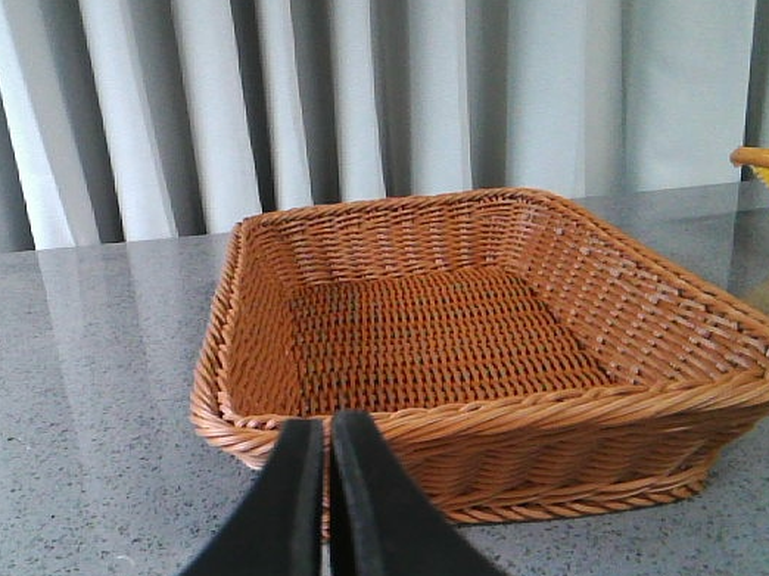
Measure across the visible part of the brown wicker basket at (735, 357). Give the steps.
Physical size ≈ 26.5 cm
Edge pixels: (220, 282), (754, 423)
Size in pixels = sqrt((754 - 220)^2 + (423 - 282)^2) = 552 px
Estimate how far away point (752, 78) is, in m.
0.74
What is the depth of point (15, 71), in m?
0.69
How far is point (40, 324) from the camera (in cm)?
55.2
